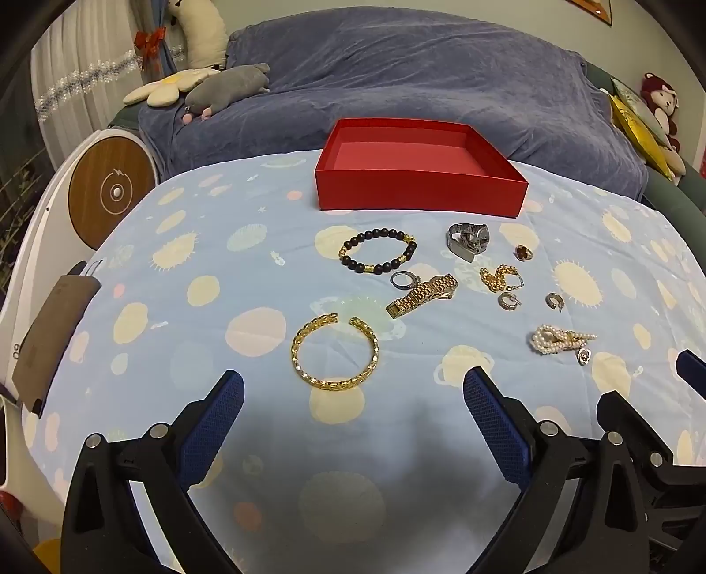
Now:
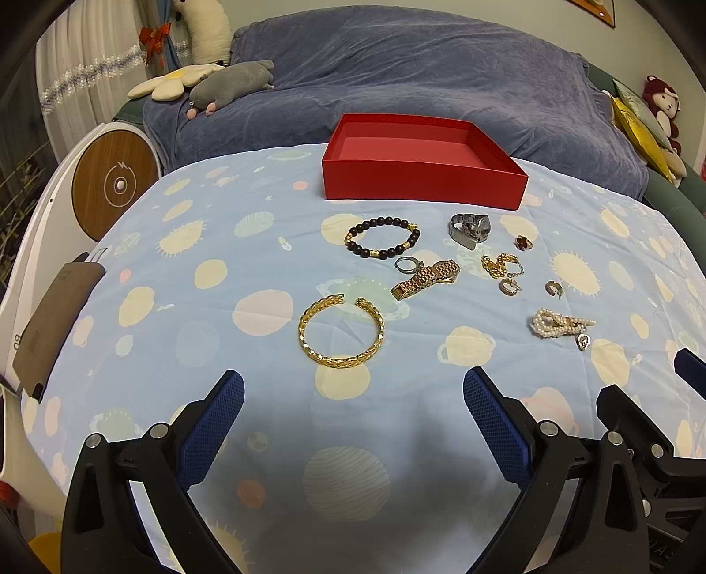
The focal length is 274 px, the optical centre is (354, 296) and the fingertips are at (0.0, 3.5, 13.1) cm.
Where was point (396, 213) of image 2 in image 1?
[392, 224]
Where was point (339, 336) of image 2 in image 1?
[333, 357]
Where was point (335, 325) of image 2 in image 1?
[329, 346]
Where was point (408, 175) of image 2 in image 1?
[404, 184]
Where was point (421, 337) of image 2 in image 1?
[417, 357]
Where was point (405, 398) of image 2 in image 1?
[400, 422]
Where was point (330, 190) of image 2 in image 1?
[324, 200]
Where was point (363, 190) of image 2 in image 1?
[358, 199]
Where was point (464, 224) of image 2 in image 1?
[462, 234]
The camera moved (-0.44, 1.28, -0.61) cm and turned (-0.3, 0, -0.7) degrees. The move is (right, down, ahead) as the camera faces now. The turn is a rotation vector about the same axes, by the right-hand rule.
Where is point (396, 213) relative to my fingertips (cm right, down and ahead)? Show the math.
In image 1: (392, 224)
Lens distortion: too large to triangulate
Depth by eye ≈ 28.0 cm
Right of the camera ≈ 4.5 cm
Down from the camera ≈ -8.9 cm
From the fingertips = (right, down, depth) − fingertips = (4.5, -8.9, 28.0) − (0.0, 3.5, 13.1) = (4.5, -12.4, 14.9) cm
Would closing now pinch that exact spot? no
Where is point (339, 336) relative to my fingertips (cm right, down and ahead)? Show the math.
In image 1: (333, 357)
Lens distortion: too large to triangulate
Depth by eye ≈ 18.8 cm
Right of the camera = (x − centre x) × depth / focal length = (339 − 354) × 18.8 / 274 = -1.0 cm
Down from the camera = (y − centre y) × depth / focal length = (336 − 296) × 18.8 / 274 = 2.7 cm
From the fingertips = (right, down, depth) − fingertips = (-1.0, 2.7, 18.8) − (0.0, 3.5, 13.1) = (-1.0, -0.8, 5.7) cm
Would closing now pinch that exact spot? no
